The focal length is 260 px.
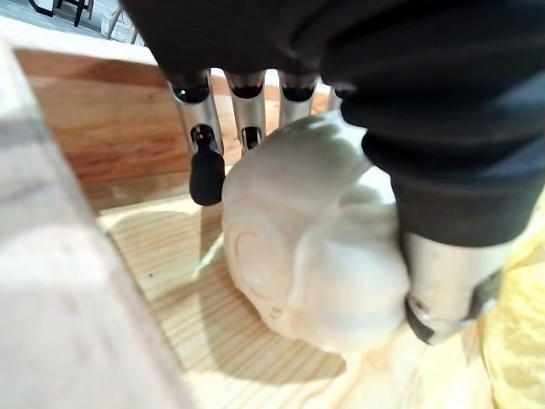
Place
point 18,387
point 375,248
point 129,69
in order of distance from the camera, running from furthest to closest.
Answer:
point 129,69
point 375,248
point 18,387

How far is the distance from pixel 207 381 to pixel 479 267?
0.312 feet

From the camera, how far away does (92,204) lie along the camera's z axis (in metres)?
0.118

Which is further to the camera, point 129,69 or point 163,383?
point 129,69

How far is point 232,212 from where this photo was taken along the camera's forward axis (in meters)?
0.095

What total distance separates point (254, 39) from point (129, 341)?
76 mm

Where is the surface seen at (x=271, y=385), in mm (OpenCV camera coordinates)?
(-3, 69, 104)

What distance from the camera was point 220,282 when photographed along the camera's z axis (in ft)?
0.402

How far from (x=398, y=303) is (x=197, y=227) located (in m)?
0.102

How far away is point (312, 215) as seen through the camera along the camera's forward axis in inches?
3.15

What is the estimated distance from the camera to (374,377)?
0.428 feet

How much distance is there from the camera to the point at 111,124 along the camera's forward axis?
118 millimetres

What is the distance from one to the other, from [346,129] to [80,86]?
104 mm

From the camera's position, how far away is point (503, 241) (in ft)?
0.198

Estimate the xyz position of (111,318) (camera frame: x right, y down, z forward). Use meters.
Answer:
(-0.039, 0.024, 0.059)

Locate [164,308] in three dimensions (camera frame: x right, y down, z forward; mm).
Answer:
(-46, 38, 103)

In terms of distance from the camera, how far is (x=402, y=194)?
0.064 m

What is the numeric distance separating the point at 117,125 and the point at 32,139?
5.1 cm

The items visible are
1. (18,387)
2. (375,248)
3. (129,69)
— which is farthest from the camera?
(129,69)

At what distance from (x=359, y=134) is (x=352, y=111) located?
0.075 feet

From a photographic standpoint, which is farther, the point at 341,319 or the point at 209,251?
the point at 209,251

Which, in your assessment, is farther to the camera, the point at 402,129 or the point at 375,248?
the point at 375,248

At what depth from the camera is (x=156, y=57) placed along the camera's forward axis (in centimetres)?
7.5
